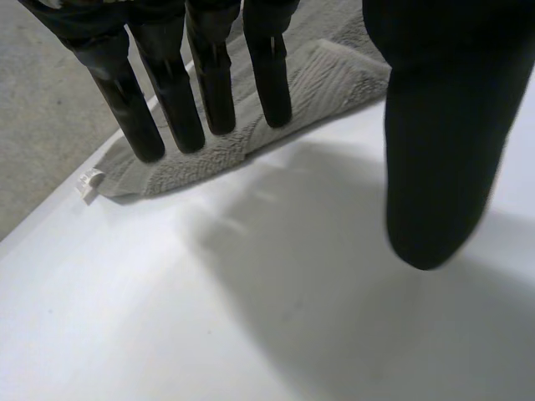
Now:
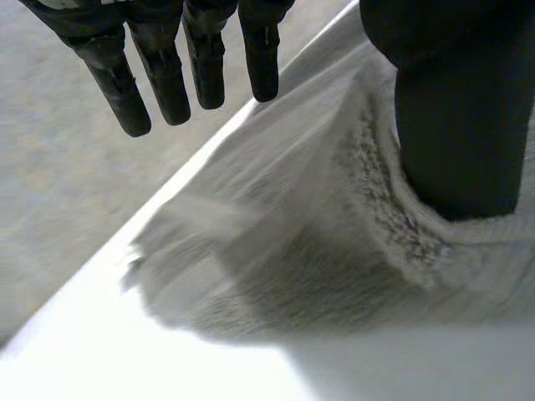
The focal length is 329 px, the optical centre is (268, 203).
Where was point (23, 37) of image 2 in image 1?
[42, 39]
